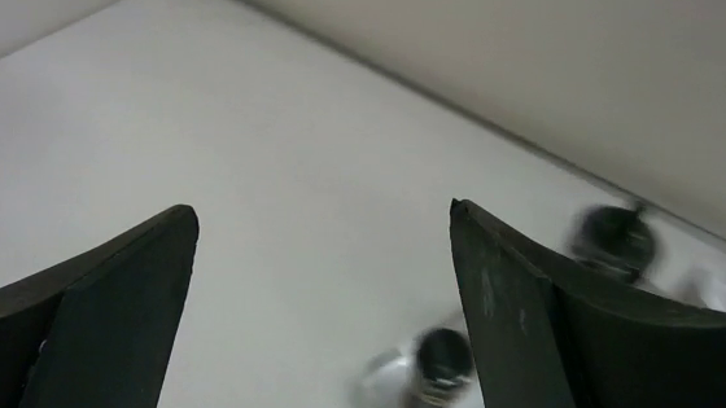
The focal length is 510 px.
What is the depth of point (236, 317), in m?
0.448
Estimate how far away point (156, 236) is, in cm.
11.7
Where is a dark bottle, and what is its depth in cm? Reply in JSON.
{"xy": [444, 373], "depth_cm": 31.5}
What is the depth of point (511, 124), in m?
0.623
